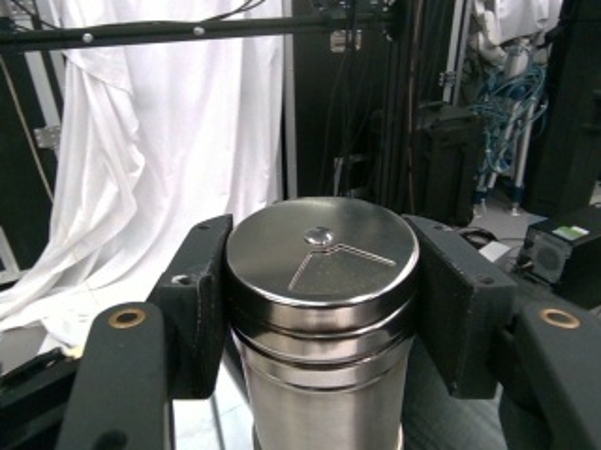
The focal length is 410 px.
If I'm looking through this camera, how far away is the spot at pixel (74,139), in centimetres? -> 146
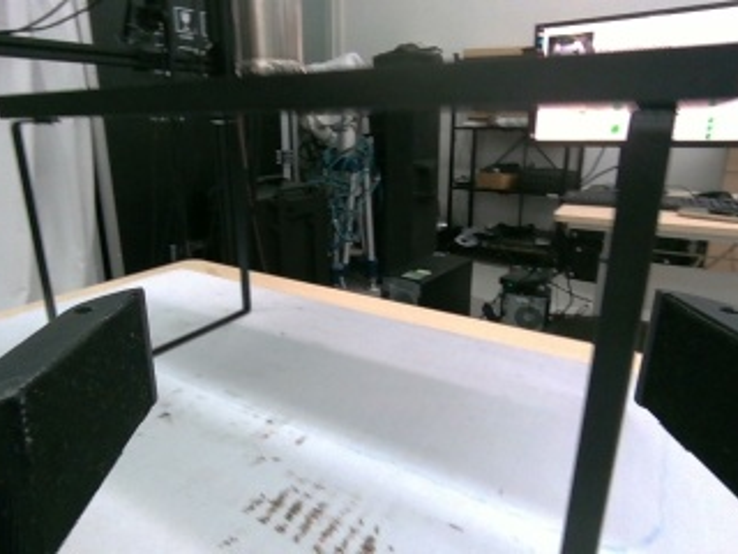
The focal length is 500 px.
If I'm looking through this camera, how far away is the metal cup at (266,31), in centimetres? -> 29
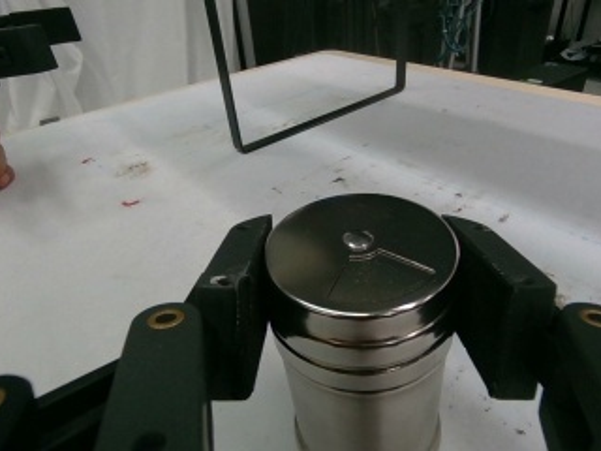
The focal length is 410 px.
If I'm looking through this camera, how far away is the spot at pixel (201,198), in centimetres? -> 27
